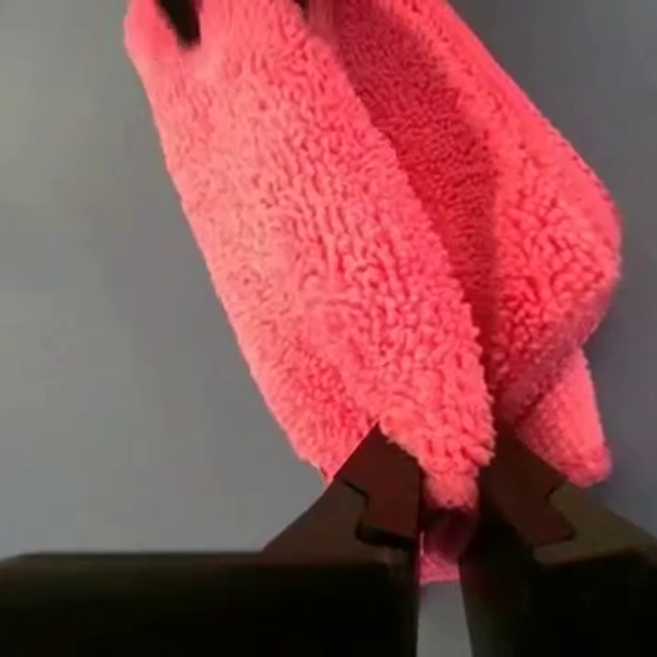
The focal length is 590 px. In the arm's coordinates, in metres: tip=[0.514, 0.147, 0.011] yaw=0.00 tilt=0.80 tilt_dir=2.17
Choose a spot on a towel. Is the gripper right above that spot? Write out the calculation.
Towel: pixel (367, 256)
Going straight down, the gripper lands at: (427, 431)
Offset right in the picture: about 0.000 m
Offset up in the picture: about 0.027 m
Picture right, in the arm's axes = (cos(yaw), sin(yaw)) = (cos(0.00), sin(0.00)) = (1.000, 0.000)
Picture up, in the arm's axes = (-sin(yaw), cos(yaw)) = (0.000, 1.000)
Move = offset right * picture right + offset up * picture up = 0.000 * (1.000, 0.000) + 0.027 * (0.000, 1.000) = (0.000, 0.027) m
Target = tip + move = (0.514, 0.147) + (0.000, 0.027) = (0.514, 0.174) m
Length of the move = sqrt(0.000^2 + 0.027^2) = 0.027 m
Lined up (within 0.02 m)? 0.027 >= 0.02, so no
